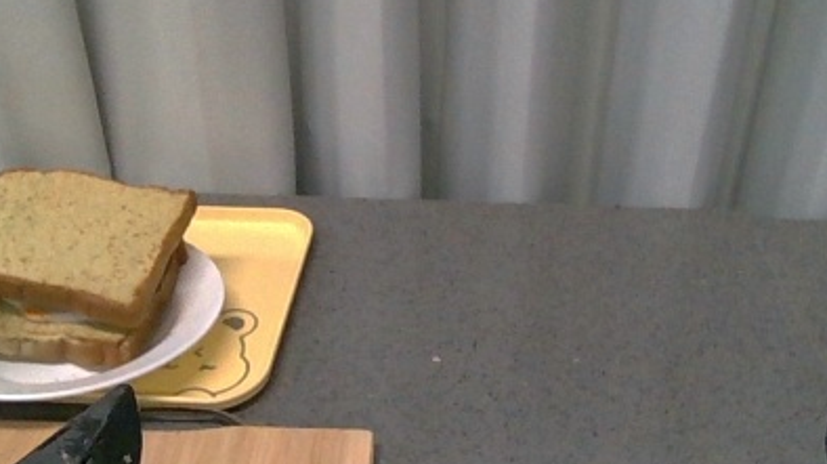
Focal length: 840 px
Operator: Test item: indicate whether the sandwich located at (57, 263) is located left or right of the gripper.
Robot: Left.
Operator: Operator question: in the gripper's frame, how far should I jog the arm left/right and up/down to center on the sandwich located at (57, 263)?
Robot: Left: 8 in / down: 8 in.
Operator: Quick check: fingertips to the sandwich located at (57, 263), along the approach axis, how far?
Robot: ~13 in.
